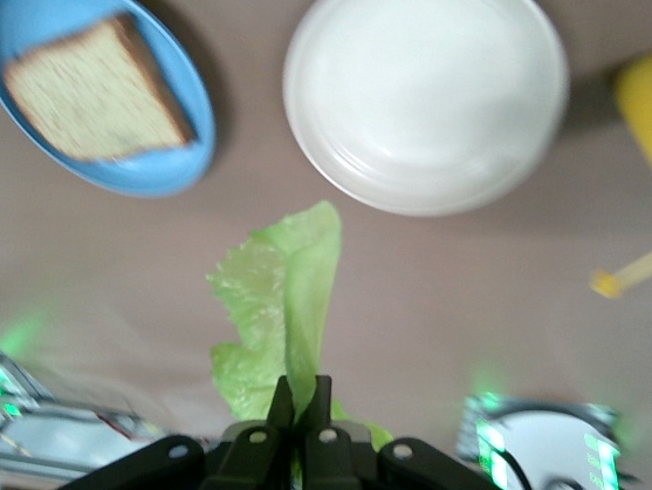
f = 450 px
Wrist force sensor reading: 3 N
Now determine: point x=468, y=280 or the plate seen at x=29, y=8, which is farther from the camera? point x=468, y=280
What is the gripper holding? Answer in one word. Lettuce
point x=523, y=362 vs point x=173, y=4, which is further away point x=523, y=362
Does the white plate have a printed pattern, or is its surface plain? Plain, no printed pattern
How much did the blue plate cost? Can't tell from the photo
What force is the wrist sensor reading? The wrist force sensor reads 3 N.
